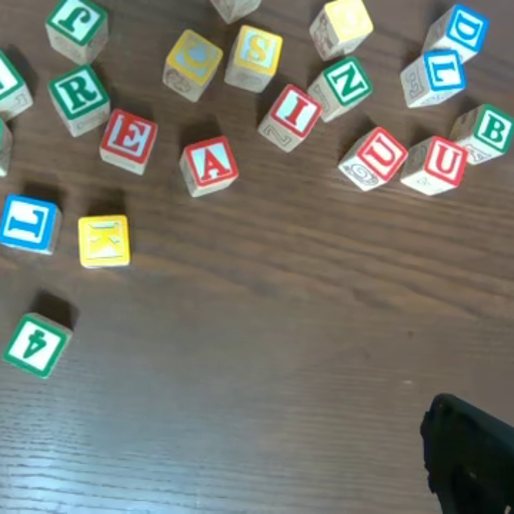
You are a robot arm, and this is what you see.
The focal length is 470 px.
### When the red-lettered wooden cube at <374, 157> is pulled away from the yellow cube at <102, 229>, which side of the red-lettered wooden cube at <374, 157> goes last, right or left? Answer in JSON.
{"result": "left"}

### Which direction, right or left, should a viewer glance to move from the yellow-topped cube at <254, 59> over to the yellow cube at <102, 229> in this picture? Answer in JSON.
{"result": "left"}

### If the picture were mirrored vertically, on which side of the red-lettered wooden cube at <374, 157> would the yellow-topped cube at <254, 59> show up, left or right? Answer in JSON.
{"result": "left"}

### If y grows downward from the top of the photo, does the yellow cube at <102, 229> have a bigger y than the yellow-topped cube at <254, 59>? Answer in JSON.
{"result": "yes"}

